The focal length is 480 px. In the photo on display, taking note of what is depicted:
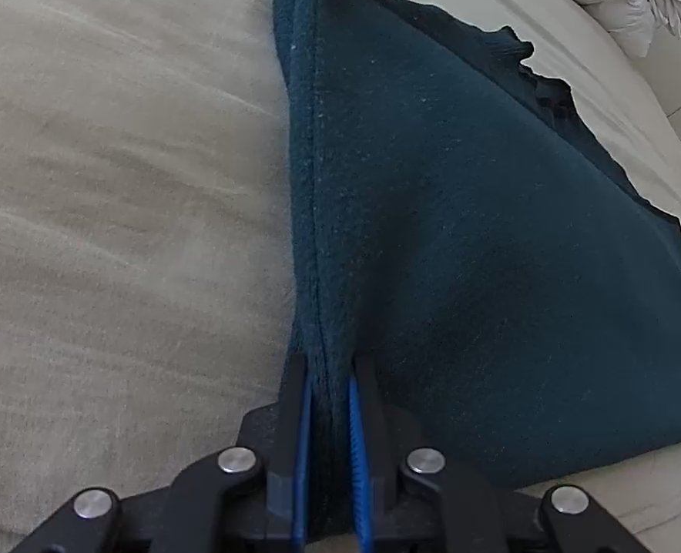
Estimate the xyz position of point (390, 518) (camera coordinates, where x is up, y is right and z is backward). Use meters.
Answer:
(-0.042, 0.009, -0.073)

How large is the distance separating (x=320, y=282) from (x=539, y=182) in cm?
17.6

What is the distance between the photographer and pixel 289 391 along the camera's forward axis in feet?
0.357

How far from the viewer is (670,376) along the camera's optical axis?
0.961ft

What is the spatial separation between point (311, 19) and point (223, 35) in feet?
0.129

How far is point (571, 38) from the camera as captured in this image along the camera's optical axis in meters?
0.671

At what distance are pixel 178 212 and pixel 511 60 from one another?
0.296 m

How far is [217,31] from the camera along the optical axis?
0.172 metres

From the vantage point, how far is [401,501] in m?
0.077

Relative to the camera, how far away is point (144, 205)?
0.124m

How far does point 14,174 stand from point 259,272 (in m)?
0.077

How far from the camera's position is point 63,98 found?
4.67 inches

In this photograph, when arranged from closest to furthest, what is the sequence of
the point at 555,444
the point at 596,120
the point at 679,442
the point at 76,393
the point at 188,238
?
the point at 76,393, the point at 188,238, the point at 555,444, the point at 679,442, the point at 596,120

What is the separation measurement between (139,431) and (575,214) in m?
0.267

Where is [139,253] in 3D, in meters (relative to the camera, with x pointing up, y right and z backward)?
(0.006, -0.053, -0.118)

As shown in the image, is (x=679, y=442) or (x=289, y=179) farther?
(x=679, y=442)

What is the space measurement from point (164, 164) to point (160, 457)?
8.4 cm

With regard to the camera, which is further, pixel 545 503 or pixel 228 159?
pixel 228 159

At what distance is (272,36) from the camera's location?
0.191m

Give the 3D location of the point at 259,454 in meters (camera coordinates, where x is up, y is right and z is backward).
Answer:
(-0.034, -0.015, -0.084)

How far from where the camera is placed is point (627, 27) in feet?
3.434

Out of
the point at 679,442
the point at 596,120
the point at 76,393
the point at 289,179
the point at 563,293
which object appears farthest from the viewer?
the point at 596,120
